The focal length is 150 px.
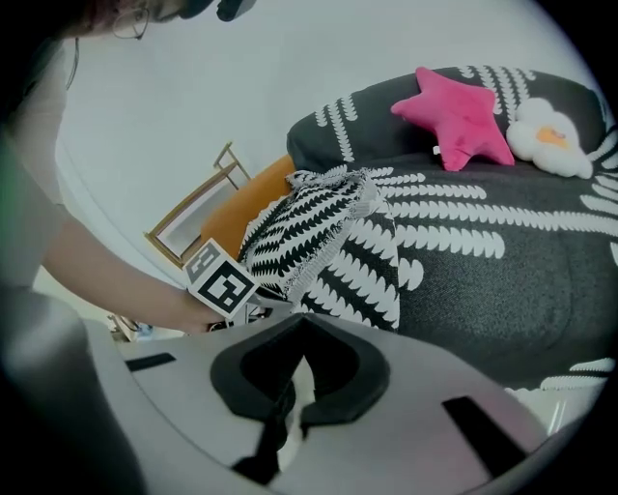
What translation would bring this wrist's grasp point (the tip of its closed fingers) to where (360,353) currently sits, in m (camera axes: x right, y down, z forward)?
(0.031, -0.002, -0.050)

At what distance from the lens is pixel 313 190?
438mm

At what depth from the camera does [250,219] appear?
500 millimetres

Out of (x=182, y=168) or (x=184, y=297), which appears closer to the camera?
(x=184, y=297)

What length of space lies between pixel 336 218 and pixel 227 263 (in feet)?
0.818

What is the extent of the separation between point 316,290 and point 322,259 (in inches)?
2.37

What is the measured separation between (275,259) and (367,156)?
52.5 centimetres

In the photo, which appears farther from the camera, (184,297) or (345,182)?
(345,182)

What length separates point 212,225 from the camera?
0.419 m

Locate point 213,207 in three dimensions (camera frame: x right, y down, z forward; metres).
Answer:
(-0.672, -0.264, 0.922)

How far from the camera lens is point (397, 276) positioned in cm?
18.7

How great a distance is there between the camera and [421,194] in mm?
253

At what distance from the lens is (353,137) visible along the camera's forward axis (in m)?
0.492

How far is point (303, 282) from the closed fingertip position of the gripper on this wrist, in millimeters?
175

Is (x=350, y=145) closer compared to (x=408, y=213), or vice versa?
(x=408, y=213)

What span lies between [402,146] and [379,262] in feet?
1.601

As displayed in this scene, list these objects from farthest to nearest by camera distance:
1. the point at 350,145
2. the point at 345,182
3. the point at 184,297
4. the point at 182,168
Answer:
the point at 182,168 > the point at 350,145 > the point at 345,182 > the point at 184,297

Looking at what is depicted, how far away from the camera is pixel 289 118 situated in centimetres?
61.5

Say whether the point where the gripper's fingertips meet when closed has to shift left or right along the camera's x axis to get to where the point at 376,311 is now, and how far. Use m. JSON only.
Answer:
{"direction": "right", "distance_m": 0.106}

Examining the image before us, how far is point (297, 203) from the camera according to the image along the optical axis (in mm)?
424

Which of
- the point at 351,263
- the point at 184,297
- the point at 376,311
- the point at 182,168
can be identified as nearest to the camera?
the point at 184,297

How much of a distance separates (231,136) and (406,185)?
3.730 feet

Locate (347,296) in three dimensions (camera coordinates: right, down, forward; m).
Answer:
(0.064, 0.085, 0.226)

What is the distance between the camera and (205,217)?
888mm

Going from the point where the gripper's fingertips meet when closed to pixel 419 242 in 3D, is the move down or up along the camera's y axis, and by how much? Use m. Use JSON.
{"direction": "up", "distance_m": 0.056}

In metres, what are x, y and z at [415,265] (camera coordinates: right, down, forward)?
(0.160, 0.031, 0.188)

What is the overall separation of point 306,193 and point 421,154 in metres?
0.422
